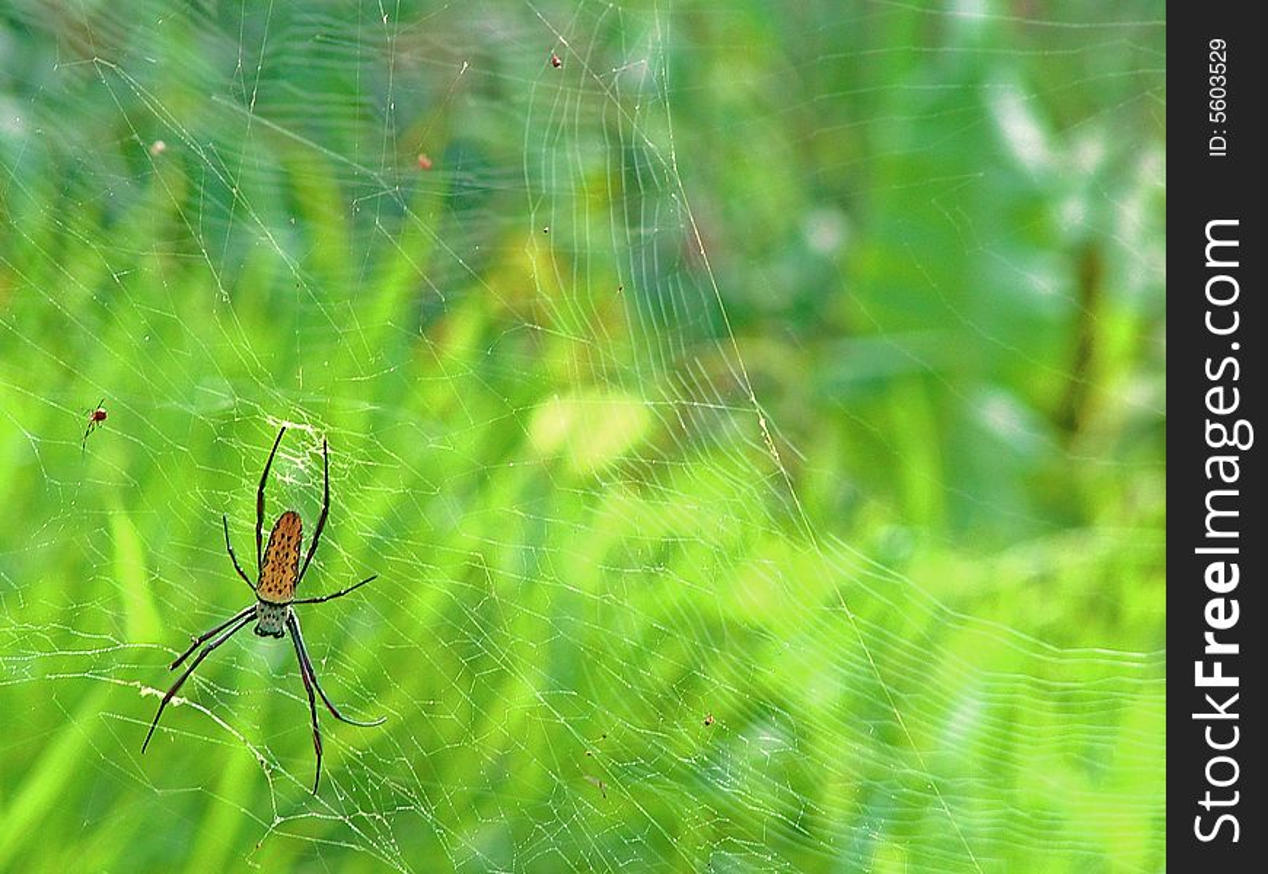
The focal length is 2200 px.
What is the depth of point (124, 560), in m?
0.59
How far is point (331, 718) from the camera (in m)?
0.59
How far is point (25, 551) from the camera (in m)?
0.60
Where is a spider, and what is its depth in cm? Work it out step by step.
Pixel: (273, 603)
Opposite edges: (284, 428), (314, 793)
Size in pixels = √((314 − 284)² + (793 − 428)²) = 366 px
Real size ≈ 10.3 cm
Depth = focal length × real size / size in pixels = 2200 × 10.3 / 366 = 61.9 cm
